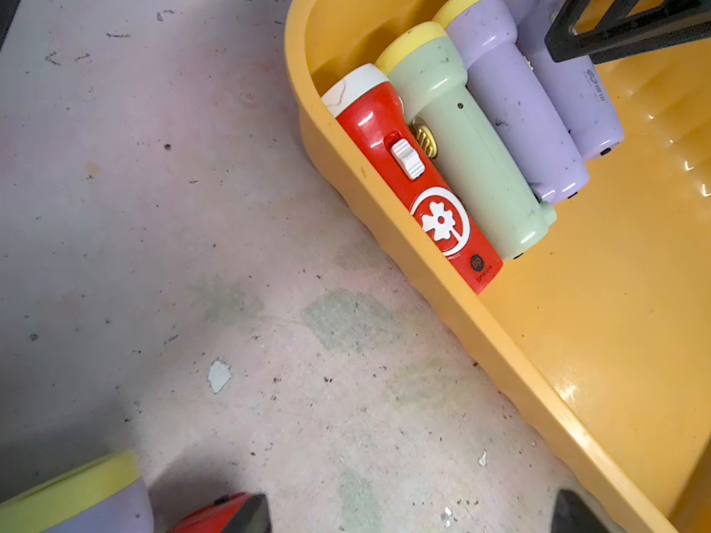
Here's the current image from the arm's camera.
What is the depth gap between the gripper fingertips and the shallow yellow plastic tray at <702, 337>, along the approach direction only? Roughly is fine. Roughly 18 cm ahead of the tips.
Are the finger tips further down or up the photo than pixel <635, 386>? In the photo, the finger tips appear further down.
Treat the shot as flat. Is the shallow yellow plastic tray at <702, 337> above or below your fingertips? In the shot, the shallow yellow plastic tray at <702, 337> is above the fingertips.
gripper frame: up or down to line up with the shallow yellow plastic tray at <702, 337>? Shift down.
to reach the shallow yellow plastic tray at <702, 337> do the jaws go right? Yes.
